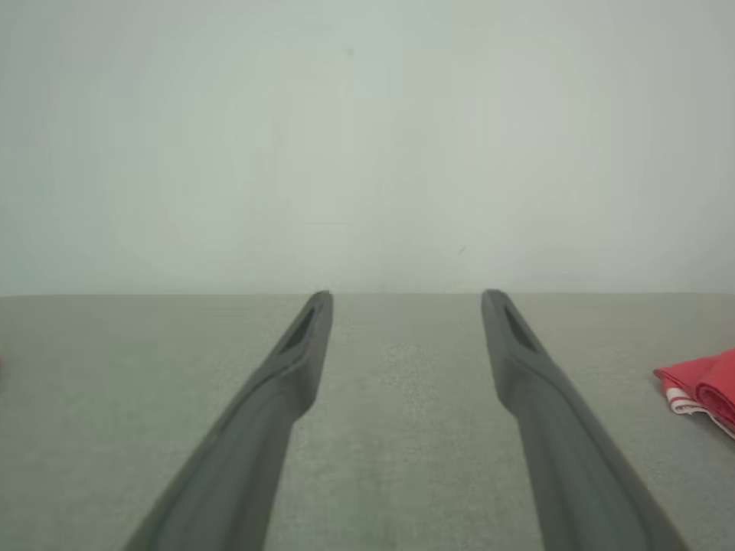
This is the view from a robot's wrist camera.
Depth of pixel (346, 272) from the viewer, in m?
0.555

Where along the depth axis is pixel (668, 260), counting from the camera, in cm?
61.8

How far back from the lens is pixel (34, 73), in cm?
41.3

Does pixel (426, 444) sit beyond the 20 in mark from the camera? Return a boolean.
False

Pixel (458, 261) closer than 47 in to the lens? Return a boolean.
True

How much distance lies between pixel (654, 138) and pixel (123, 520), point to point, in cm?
72.2

